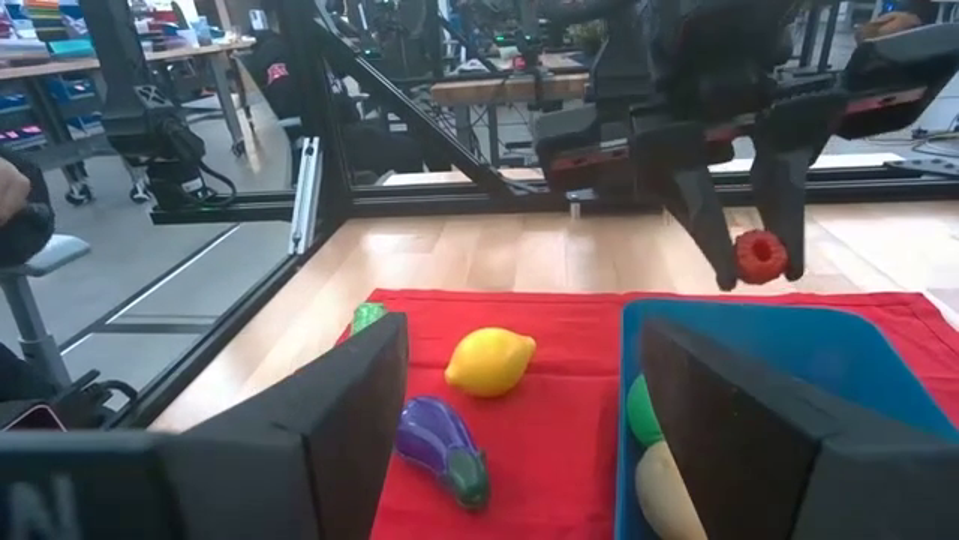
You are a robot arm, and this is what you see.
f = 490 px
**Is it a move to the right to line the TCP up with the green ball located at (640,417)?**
Yep.

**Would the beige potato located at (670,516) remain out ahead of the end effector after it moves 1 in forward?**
Yep.

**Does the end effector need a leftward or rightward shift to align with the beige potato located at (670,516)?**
Right.

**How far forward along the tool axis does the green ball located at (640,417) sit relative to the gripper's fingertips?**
10.8 cm.

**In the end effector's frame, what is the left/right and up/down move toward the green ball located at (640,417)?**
Right 7.2 cm; down 10.3 cm.

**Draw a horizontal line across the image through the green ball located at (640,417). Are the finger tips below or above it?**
Above.

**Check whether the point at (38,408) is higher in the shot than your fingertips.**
Nope.

